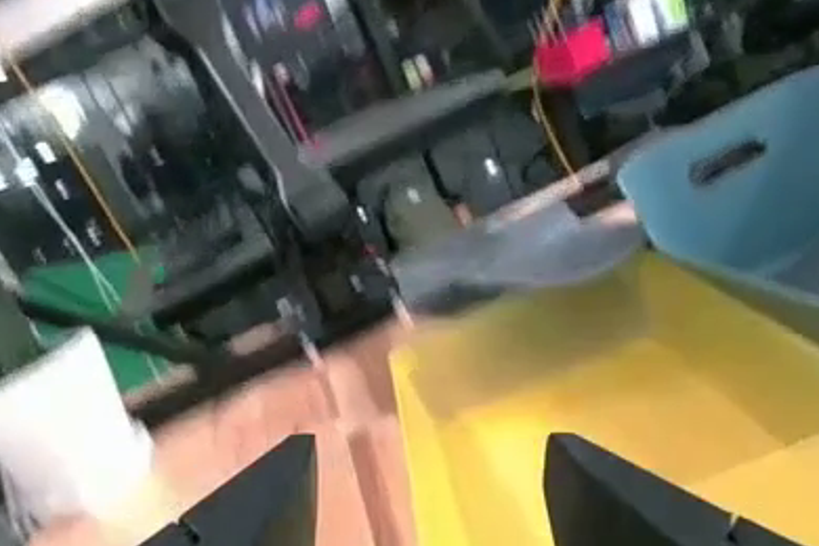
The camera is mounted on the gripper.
The axial distance from the jaws to the yellow bin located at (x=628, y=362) is thirty-four centimetres.
To bring the tool in line with the yellow bin, nudge it right.
